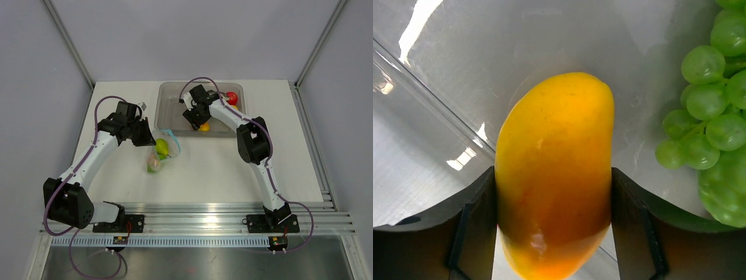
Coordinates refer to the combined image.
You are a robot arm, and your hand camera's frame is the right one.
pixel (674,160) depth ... 15 cm
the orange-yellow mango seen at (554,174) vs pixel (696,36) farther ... pixel (696,36)
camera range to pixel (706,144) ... 13 cm
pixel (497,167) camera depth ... 13 cm
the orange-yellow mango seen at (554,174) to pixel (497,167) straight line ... 3 cm
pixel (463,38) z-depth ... 13 cm
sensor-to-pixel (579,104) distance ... 12 cm
